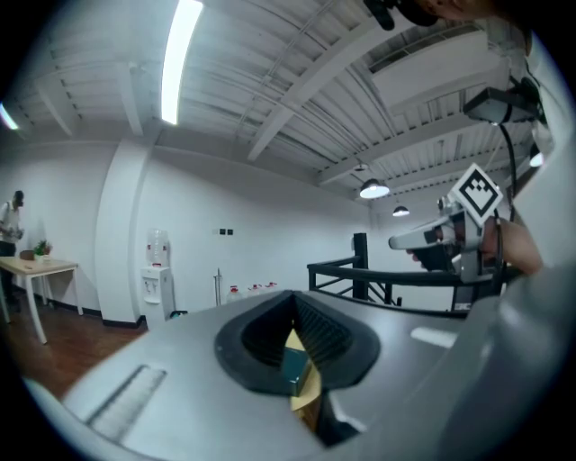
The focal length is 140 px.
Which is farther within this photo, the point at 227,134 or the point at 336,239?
the point at 336,239

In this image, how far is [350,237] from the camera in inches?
129.54

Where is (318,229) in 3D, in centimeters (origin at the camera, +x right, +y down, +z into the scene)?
(55.9, -3.1, 266.6)

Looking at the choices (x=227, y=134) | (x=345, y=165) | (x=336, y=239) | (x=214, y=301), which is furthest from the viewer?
(x=336, y=239)

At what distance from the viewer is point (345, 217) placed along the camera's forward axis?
3238 mm

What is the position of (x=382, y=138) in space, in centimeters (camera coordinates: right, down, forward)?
(157.8, -159.2, 180.4)

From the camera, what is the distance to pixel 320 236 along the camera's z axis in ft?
8.83

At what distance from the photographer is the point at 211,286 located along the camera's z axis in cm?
154.0

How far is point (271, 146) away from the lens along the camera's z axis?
2169 millimetres

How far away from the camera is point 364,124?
1.60 metres

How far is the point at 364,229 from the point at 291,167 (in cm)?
278.4

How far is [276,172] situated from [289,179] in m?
0.27

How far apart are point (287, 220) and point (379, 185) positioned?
1.56 meters

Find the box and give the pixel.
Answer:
[294,367]

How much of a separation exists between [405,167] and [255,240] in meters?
3.72

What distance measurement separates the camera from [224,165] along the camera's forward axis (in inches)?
69.70

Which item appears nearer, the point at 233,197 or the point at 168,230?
the point at 168,230

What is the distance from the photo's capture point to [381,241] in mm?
3747
